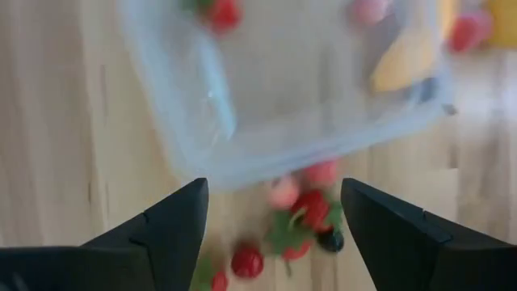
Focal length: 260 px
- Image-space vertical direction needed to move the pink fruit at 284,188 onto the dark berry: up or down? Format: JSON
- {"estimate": "down"}
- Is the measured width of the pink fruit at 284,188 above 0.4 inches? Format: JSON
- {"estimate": true}
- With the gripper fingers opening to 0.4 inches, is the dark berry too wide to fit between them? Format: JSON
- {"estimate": true}
